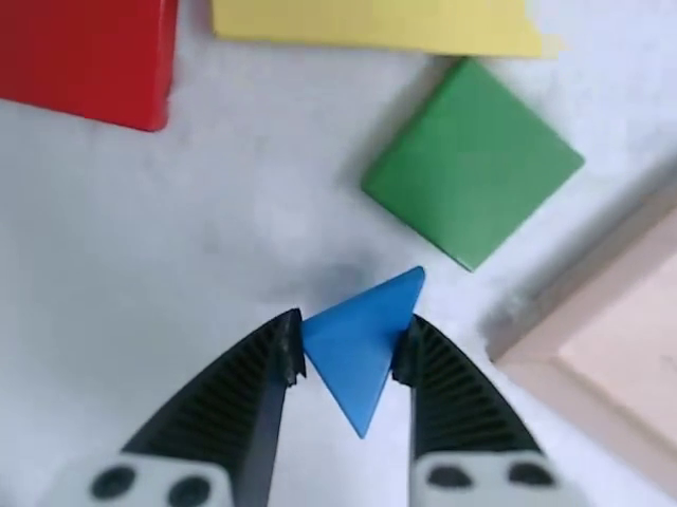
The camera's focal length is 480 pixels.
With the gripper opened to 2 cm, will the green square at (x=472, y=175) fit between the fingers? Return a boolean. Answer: False
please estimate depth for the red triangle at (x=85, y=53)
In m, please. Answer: The red triangle at (x=85, y=53) sits about 0.097 m away.
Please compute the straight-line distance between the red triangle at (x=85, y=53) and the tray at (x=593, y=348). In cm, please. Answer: It's about 14.7 cm.
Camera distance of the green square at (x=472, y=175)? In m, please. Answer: That's 0.111 m.
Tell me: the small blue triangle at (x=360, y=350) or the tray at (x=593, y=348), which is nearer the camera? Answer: Pretty sure it's the small blue triangle.
